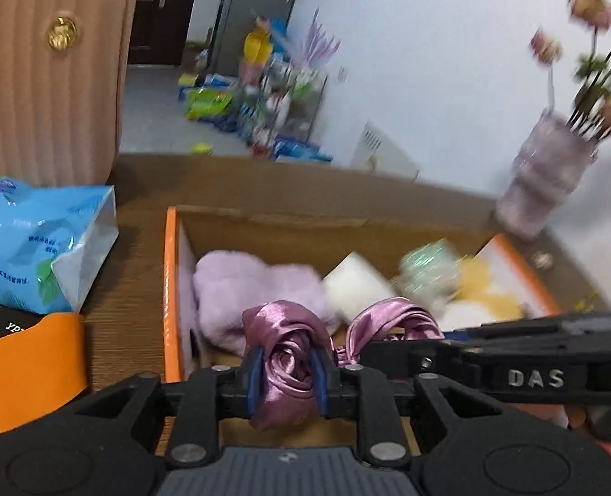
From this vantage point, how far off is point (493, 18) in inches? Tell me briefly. About 30.6 inches.
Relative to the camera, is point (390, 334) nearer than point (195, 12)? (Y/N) Y
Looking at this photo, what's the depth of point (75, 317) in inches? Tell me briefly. 7.2 inches or so.
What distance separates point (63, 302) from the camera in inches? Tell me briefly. Around 7.3 inches.
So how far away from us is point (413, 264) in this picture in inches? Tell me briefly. Close to 11.2 inches.
